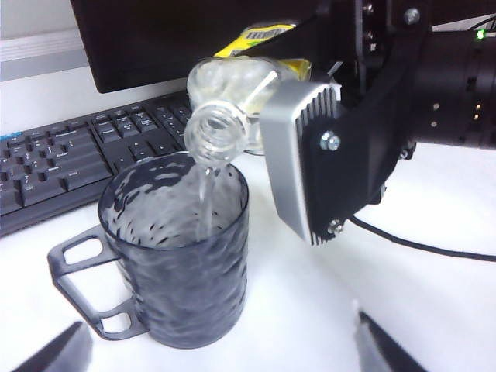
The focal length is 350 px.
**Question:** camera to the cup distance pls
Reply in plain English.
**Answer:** 177 millimeters.

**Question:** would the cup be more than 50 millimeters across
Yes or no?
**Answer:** Yes.

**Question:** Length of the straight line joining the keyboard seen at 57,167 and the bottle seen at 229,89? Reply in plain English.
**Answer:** It's about 217 millimeters.

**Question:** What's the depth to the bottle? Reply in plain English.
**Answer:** Around 176 millimeters.

